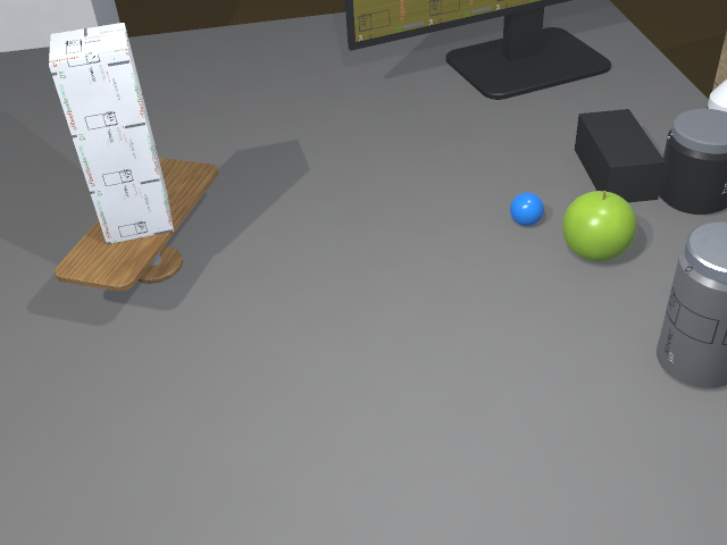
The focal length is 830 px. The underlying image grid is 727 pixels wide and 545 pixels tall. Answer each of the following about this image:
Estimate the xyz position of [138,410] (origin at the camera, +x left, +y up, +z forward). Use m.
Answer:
(0.219, -0.134, 0.806)

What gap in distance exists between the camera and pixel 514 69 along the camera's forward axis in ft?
4.207

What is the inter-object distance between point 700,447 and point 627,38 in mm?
843

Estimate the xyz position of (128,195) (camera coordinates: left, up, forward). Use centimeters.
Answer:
(24.3, 7.9, 85.9)

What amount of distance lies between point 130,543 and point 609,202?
0.587m

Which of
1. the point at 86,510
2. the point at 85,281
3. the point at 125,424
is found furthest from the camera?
the point at 85,281

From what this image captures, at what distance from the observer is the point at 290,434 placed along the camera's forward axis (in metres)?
0.773

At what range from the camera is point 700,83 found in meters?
2.557

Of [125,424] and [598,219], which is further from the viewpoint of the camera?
[598,219]

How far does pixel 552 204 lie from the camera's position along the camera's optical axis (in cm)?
102.5

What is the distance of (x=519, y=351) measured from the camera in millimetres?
838

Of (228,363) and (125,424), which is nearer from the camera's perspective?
(125,424)

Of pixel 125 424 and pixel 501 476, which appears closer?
pixel 501 476

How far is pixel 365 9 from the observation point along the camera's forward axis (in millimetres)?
1151

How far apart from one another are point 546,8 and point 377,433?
38.94 inches

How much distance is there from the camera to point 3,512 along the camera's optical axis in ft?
2.376

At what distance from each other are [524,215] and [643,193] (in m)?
0.161

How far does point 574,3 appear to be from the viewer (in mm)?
1484

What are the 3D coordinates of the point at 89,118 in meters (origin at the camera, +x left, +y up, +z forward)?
(0.263, 0.148, 0.797)

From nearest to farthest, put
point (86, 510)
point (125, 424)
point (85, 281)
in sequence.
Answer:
point (86, 510) < point (125, 424) < point (85, 281)

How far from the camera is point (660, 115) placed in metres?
1.174

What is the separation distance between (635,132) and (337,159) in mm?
387

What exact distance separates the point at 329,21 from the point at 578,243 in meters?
0.773
